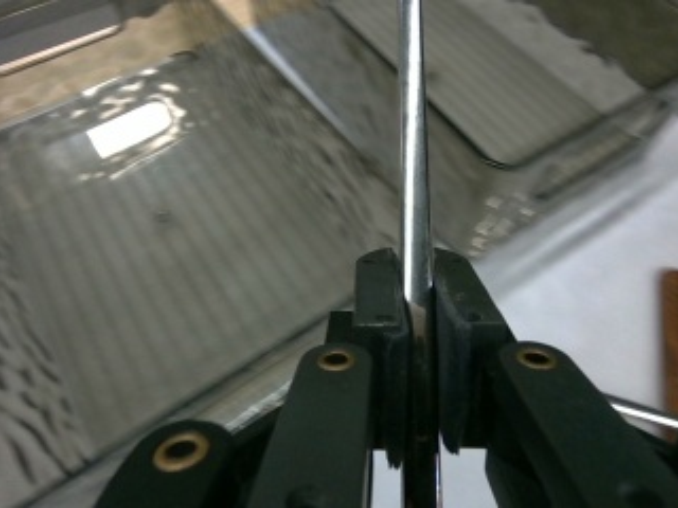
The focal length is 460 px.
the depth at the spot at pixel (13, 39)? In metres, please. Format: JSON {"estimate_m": 0.276}
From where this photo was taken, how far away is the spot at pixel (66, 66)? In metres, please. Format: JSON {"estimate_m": 0.302}
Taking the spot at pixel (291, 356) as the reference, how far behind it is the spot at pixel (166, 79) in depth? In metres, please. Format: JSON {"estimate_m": 0.105}
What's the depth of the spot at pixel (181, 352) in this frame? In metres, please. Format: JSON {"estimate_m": 0.219}
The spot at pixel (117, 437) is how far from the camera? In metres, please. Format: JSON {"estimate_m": 0.200}
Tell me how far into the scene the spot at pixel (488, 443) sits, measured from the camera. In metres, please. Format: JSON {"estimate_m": 0.074}
